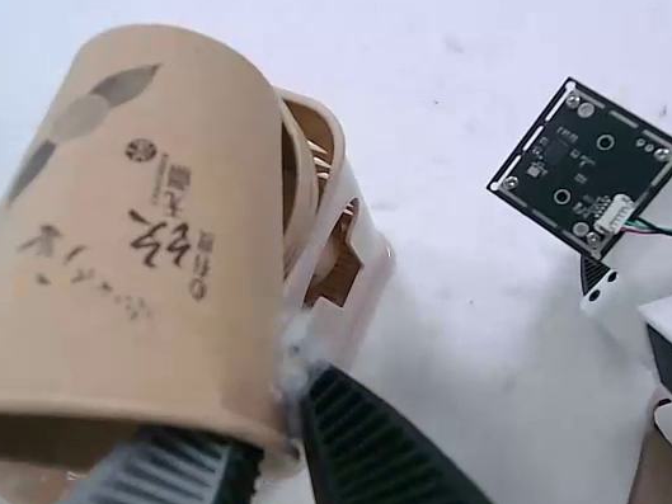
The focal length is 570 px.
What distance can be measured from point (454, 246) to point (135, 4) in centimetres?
28.1

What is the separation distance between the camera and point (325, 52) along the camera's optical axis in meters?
0.36

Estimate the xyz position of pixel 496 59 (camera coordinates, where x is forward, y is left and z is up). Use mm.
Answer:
(337, -92, 111)

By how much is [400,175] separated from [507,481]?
170 mm

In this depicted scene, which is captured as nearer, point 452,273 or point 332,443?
point 332,443

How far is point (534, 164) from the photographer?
6.68 inches

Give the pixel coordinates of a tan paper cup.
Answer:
(123, 243)

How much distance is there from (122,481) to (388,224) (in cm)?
25.2

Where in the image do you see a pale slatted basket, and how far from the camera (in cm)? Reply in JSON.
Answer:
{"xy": [344, 238], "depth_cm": 21.9}

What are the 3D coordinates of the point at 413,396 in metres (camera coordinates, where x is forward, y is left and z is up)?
(0.301, -0.040, -0.076)

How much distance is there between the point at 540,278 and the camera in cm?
30.4

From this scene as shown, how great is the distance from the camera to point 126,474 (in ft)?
0.29

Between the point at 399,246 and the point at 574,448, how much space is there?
0.13m

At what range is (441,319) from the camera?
1.011ft

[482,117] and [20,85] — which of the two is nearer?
[482,117]

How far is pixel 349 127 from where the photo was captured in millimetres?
345

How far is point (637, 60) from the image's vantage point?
0.32 metres

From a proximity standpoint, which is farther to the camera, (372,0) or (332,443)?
(372,0)

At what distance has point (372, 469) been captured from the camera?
9.7 cm
